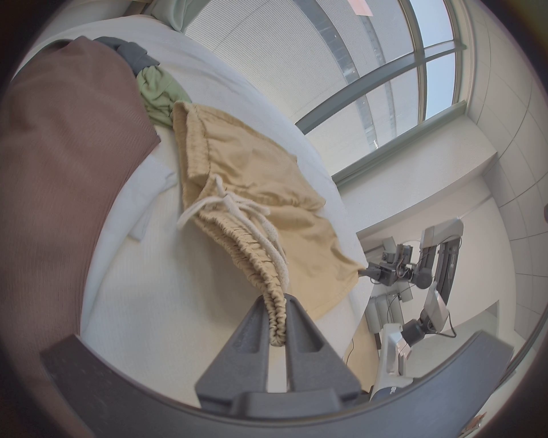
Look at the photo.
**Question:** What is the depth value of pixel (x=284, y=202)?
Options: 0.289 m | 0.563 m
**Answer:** 0.289 m

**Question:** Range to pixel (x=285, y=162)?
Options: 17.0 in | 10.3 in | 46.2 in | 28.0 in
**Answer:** 17.0 in

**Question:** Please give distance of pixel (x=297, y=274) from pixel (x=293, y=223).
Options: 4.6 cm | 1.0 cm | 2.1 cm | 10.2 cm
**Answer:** 10.2 cm

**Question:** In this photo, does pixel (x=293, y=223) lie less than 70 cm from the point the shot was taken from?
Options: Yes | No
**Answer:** Yes

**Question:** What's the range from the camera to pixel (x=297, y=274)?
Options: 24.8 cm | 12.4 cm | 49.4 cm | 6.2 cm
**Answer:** 24.8 cm

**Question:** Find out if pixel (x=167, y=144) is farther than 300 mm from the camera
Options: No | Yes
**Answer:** No

